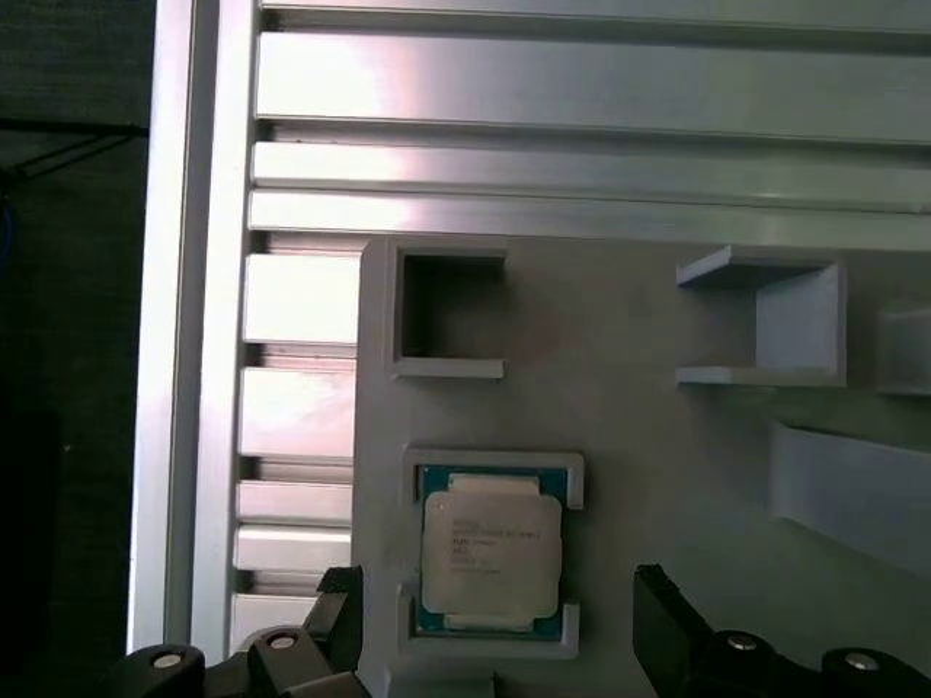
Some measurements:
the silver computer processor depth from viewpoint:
179 mm
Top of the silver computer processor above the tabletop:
24 mm
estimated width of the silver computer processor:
43 mm
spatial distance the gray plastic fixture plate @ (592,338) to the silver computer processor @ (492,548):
76 mm
